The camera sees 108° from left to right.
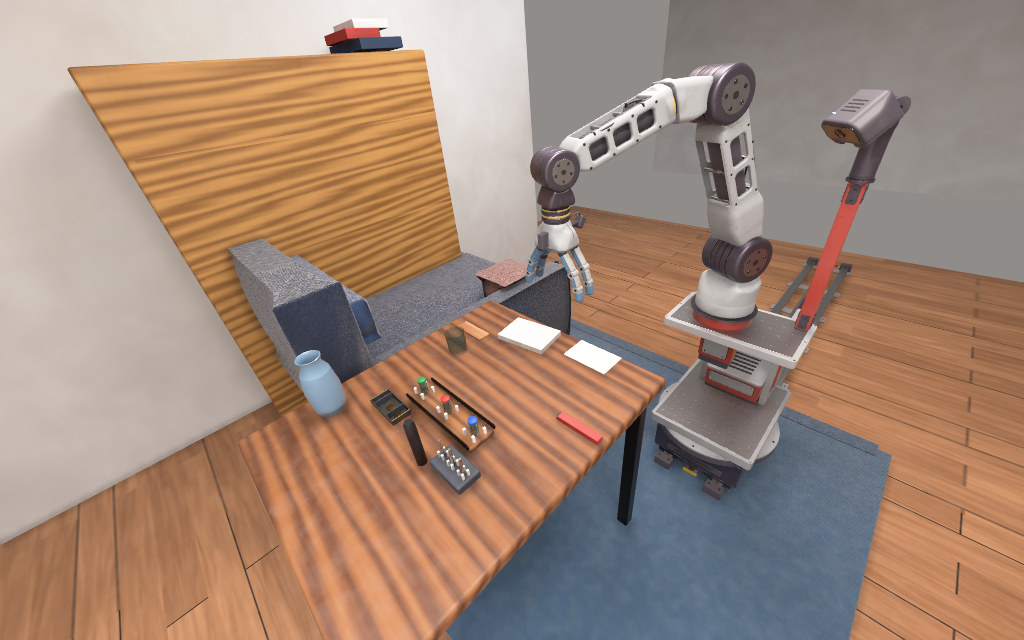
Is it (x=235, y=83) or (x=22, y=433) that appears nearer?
(x=235, y=83)

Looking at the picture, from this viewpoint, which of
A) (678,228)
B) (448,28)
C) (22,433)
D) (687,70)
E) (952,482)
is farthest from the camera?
(687,70)

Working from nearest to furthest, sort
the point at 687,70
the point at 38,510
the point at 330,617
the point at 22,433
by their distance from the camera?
1. the point at 330,617
2. the point at 22,433
3. the point at 38,510
4. the point at 687,70

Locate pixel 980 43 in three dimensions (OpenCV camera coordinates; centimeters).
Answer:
(445.3, -262.8, 356.4)

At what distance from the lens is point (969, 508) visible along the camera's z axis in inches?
56.92

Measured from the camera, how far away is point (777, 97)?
188.01 inches

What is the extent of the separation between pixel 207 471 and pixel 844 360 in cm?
356.0

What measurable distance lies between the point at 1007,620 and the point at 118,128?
10.840 feet

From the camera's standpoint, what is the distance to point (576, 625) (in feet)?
4.086

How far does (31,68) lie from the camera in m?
1.358

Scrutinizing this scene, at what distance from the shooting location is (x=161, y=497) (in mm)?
1843

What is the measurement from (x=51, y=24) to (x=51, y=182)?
0.560 meters

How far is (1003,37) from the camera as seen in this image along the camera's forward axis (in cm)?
346.5

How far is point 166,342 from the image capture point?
6.204 ft

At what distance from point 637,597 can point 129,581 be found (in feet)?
6.565

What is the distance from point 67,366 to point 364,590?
1.972 meters

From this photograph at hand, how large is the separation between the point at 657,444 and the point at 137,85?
2482 millimetres

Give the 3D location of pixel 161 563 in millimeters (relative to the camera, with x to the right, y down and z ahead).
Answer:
(-1468, 1020, 1570)

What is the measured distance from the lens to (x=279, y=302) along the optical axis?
3.706 feet

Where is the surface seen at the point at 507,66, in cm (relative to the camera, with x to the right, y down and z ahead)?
(-3.3, -185.8, 274.9)

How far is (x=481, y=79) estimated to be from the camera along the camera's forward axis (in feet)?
8.649

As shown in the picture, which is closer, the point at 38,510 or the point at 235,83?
the point at 235,83

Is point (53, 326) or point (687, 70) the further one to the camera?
point (687, 70)
